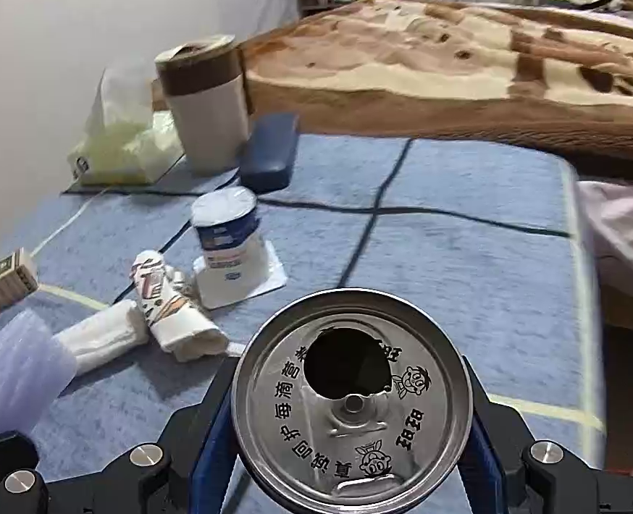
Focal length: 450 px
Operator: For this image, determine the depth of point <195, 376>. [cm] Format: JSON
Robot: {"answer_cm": 25.4}
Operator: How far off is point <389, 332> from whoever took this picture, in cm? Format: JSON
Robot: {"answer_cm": 8.9}
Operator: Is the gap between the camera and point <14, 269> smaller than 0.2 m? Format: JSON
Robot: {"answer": false}
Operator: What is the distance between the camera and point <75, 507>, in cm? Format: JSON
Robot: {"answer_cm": 6.5}
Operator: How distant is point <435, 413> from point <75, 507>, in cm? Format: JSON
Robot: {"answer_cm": 7.2}
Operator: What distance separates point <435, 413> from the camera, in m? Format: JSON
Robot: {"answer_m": 0.081}
